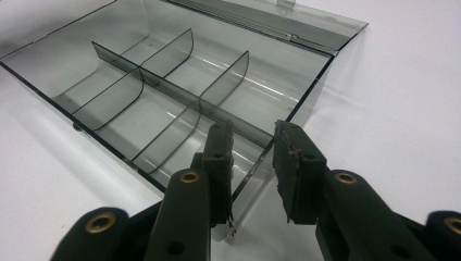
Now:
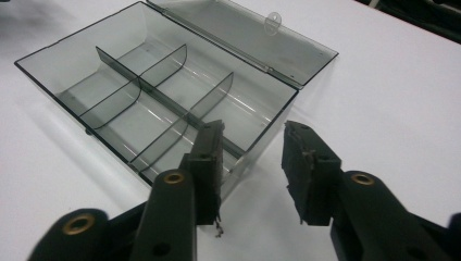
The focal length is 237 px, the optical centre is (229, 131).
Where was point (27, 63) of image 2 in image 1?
[14, 62]
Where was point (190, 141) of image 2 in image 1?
[205, 135]
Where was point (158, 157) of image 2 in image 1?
[168, 156]
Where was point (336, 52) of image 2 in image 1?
[365, 23]
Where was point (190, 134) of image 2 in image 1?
[205, 126]
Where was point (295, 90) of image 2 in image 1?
[328, 58]
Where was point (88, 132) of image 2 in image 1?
[77, 127]
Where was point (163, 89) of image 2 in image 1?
[170, 80]
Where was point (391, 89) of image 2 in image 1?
[442, 55]
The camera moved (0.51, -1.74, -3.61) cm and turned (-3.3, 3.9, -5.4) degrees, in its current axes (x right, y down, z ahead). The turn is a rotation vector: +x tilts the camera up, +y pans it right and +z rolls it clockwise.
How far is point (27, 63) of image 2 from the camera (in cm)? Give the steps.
In image 1: (14, 62)
Lens distortion: small
With the camera's turn undone = (14, 62) rotated by (3.3, -3.9, 5.4) degrees = (-14, 19)
Shift in y = 19 - 63 = -44 px
Pixels from centre = 19 - 131 = -112 px
Depth = (focal length * move down - pixels from centre * move ahead) / shift = (237 * (-1.74) - (-112) * (-3.61)) / (-44) = (-412.38 - 404.32) / (-44) = -816.7 / (-44) = 18.6 cm
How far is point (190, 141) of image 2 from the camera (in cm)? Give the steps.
In image 1: (205, 135)
Lens distortion: small
With the camera's turn undone = (205, 135) rotated by (3.3, -3.9, 5.4) degrees = (189, 118)
Shift in y = 118 - 141 = -23 px
Pixels from centre = 118 - 131 = -13 px
Depth = (focal length * move down - pixels from centre * move ahead) / shift = (237 * (-1.74) - (-13) * (-3.61)) / (-23) = (-412.38 - 46.93) / (-23) = -459.31 / (-23) = 20.0 cm
